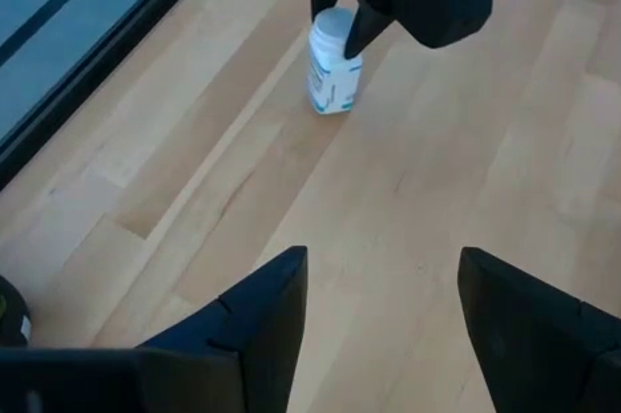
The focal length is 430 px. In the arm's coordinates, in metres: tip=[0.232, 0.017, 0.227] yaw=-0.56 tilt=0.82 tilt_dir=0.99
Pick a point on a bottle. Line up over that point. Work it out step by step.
Bottle: pixel (335, 72)
Spot straight below the gripper: (349, 368)
Offset right in the image ~ -0.013 m
Offset up in the image ~ 0.224 m
Image right, in the arm's axes = (cos(yaw), sin(yaw)) = (cos(-0.56), sin(-0.56)) = (0.847, -0.531)
Image up, in the arm's axes = (-sin(yaw), cos(yaw)) = (0.531, 0.847)
Move = offset right * image right + offset up * image up = -0.013 * (0.847, -0.531) + 0.224 * (0.531, 0.847) = (0.108, 0.197) m
Target = tip + move = (0.232, 0.017) + (0.108, 0.197) = (0.340, 0.214) m
Length of the move = sqrt(0.108**2 + 0.197**2) = 0.225 m
Lined up to begin with (within 0.02 m)? 0.225 >= 0.02, so no
